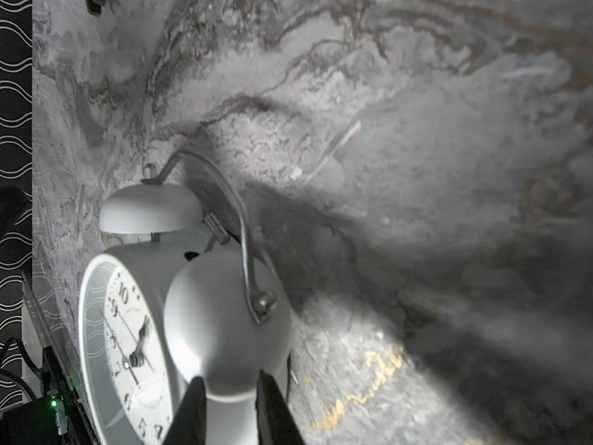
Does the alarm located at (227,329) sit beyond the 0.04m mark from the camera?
yes

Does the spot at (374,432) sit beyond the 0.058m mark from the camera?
yes

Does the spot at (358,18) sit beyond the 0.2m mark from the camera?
no

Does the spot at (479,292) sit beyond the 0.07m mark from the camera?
yes

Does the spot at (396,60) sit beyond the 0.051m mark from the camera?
yes

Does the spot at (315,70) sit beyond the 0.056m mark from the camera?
yes

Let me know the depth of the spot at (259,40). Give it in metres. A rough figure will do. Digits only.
0.14

